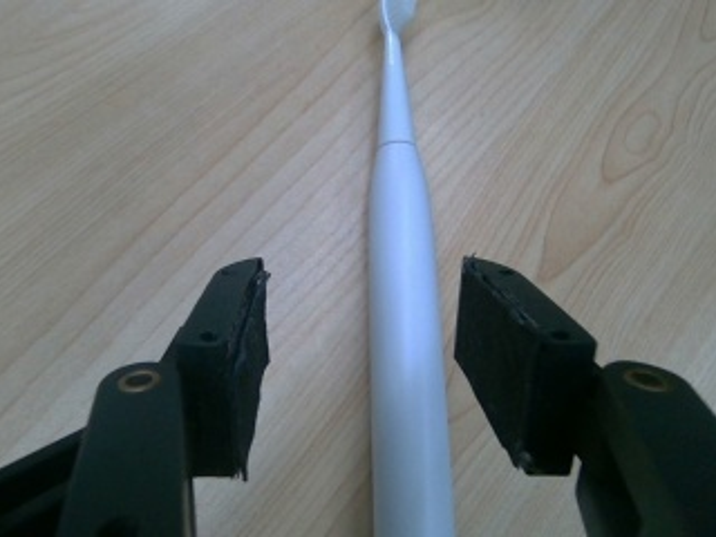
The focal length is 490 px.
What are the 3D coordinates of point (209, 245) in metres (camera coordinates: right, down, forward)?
(-0.058, -0.009, 0.186)

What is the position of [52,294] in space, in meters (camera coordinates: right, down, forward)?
(-0.115, 0.010, 0.173)

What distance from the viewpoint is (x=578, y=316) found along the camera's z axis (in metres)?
0.196

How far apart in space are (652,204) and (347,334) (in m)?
0.141

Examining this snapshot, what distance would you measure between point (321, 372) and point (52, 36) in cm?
19.0

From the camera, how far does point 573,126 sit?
0.222m

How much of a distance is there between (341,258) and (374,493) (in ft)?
0.277

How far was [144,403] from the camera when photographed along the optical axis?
0.063 m

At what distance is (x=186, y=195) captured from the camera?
0.190 m

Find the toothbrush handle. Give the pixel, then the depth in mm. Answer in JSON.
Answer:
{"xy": [403, 336], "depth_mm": 169}

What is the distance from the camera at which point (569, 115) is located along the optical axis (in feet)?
0.734

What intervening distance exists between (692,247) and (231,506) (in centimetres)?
20.7

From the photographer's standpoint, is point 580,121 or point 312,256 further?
point 580,121

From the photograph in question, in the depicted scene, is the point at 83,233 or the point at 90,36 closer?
the point at 83,233

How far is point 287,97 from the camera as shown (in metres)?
0.209

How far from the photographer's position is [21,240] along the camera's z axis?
0.580ft

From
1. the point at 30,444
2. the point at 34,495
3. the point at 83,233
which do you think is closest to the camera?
the point at 34,495

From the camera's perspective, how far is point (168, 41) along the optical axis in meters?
0.211
